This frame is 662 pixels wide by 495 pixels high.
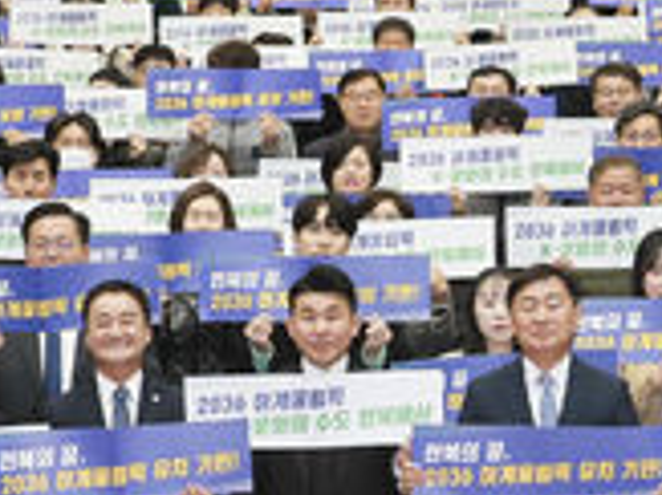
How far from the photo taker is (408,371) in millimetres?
6538

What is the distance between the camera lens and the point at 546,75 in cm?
1197

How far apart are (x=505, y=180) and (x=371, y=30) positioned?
3372mm

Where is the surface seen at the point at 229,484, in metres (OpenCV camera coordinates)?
(-0.26, 0.61, 6.50)

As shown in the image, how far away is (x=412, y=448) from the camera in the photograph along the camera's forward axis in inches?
255

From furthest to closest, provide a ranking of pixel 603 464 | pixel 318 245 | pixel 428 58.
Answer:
1. pixel 428 58
2. pixel 318 245
3. pixel 603 464

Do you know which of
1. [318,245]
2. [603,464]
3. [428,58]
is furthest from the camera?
[428,58]

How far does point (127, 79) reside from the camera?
11.9 metres

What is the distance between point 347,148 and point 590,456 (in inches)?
152

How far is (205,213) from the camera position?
8481 mm

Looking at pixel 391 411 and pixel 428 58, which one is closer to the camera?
pixel 391 411

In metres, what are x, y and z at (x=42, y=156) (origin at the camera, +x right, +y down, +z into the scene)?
(-1.03, -0.33, 9.21)

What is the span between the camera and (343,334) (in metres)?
6.68

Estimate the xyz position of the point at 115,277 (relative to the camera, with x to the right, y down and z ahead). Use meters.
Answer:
(-0.62, 0.09, 7.40)

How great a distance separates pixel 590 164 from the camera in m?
9.47

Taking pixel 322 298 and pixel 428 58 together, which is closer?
pixel 322 298

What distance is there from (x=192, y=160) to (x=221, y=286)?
6.84 ft

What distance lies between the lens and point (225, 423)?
21.3ft

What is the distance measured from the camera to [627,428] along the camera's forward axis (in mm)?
6392

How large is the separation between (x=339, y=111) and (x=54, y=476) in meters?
5.83

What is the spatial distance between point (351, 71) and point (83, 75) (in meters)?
1.68

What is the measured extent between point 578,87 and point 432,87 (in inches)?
42.1
